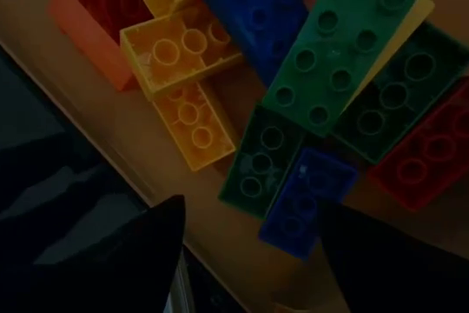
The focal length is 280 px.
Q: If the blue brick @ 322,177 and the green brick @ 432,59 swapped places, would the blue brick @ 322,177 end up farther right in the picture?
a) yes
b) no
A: a
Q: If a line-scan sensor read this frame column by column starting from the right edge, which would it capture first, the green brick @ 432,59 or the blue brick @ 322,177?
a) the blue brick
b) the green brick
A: b
